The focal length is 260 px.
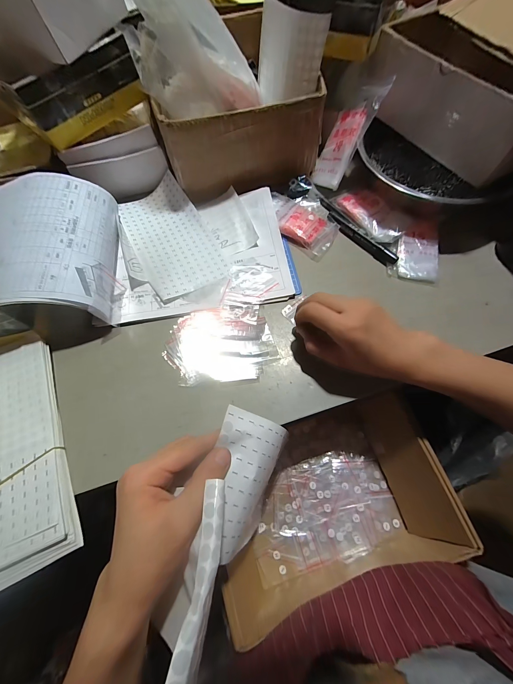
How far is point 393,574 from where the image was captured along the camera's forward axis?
0.26 meters

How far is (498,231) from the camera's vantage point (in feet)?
1.29

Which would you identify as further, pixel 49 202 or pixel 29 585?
pixel 29 585

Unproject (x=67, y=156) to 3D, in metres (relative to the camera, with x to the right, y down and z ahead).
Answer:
(-0.294, -0.290, 0.400)

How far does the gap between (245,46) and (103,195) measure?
49.5 cm

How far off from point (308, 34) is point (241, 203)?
0.23m

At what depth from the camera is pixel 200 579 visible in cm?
16.4

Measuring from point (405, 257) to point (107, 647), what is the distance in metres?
0.51

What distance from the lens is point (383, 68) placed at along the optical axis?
0.39m

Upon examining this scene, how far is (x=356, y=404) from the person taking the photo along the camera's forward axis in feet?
1.40

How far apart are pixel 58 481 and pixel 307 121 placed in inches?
22.97

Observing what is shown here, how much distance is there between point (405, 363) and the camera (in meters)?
0.27

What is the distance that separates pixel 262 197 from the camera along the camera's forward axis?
0.43 m

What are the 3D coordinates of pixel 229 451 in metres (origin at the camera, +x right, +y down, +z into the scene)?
(-0.025, 0.099, 0.233)

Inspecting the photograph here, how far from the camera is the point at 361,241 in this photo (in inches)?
15.73

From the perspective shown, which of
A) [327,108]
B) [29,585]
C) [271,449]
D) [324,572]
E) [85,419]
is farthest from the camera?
[29,585]

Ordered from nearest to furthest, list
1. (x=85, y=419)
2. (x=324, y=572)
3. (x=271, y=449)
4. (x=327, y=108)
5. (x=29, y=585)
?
1. (x=271, y=449)
2. (x=85, y=419)
3. (x=324, y=572)
4. (x=327, y=108)
5. (x=29, y=585)

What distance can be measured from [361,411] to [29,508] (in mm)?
440

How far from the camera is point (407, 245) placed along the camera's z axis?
388 mm

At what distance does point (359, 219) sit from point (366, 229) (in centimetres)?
2.0

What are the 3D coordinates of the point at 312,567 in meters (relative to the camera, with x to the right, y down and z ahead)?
(0.079, 0.319, 0.364)

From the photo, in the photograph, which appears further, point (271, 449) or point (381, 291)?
point (381, 291)

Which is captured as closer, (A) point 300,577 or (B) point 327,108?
(A) point 300,577
